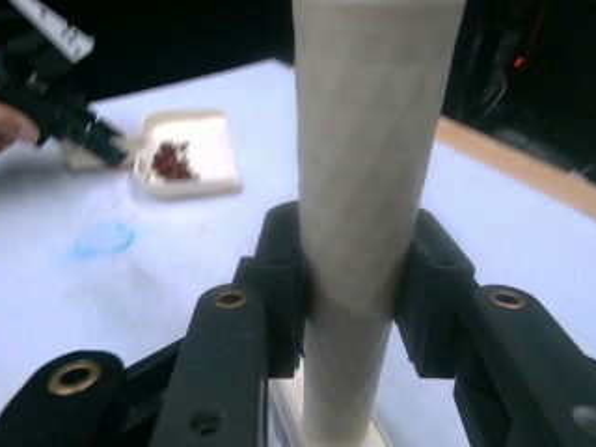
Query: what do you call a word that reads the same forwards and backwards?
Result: a palindrome
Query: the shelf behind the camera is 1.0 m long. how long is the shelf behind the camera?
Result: 1.0 m
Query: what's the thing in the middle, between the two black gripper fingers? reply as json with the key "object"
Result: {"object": "off-white tapered cylinder with a faint diamond pattern"}
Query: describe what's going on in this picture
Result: a black gripper holds a pale patterned cylinder over a white table, while a cream dustpan with dark red bits in it sits in the blurry background near another black gripper and part of a hand.
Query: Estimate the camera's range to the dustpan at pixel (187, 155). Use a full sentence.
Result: The distance from the camera to the dustpan at pixel (187, 155) is 18.6 in.
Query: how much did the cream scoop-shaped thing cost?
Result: i can't tell its price from a photo.
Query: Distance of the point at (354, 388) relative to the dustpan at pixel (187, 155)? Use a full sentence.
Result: Measured in 3D, the distance from the dustpan at pixel (187, 155) to the point at (354, 388) is 16.3 in.
